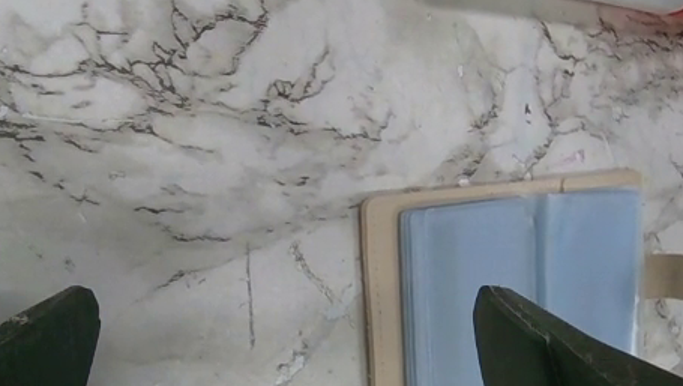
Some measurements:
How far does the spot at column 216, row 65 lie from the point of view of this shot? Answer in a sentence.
From where the picture was taken, the spot at column 216, row 65 is about 19.1 cm away.
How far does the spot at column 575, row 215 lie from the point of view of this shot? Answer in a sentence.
From where the picture was taken, the spot at column 575, row 215 is about 26.5 cm away.
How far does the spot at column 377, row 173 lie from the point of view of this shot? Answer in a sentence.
From where the picture was taken, the spot at column 377, row 173 is about 22.5 cm away.
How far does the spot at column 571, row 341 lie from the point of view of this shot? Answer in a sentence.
From where the picture was taken, the spot at column 571, row 341 is about 10.7 cm away.
